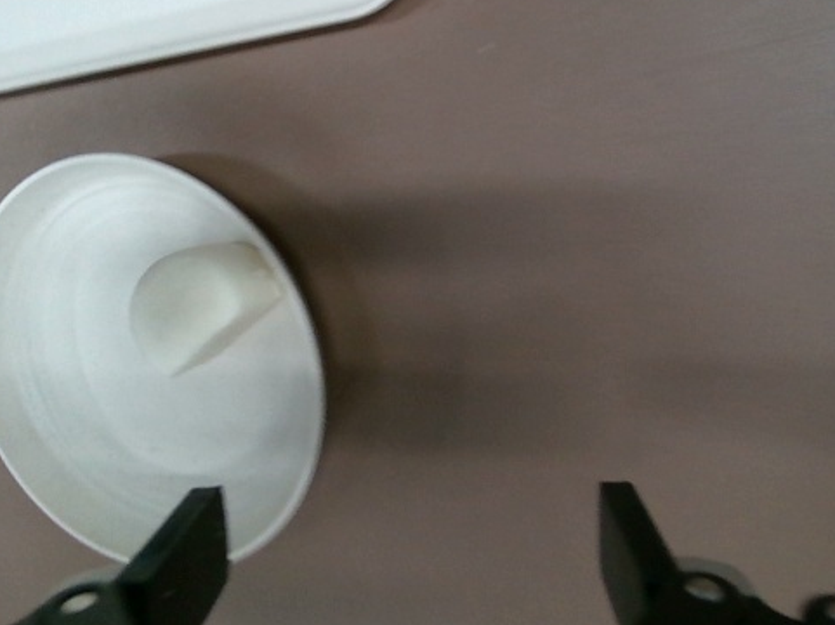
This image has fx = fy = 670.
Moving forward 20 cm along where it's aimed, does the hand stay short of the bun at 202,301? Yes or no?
no
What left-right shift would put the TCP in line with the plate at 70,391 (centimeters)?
18.3 cm left
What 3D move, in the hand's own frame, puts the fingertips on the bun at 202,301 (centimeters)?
10.3 cm left; 2.3 cm up; 14.2 cm forward
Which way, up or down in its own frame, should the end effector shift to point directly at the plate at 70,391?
down
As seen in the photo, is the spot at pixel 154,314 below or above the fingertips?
above
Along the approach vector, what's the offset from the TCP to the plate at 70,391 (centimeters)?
about 17.2 cm
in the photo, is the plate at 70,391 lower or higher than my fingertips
higher
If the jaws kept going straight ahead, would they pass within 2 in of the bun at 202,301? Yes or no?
no
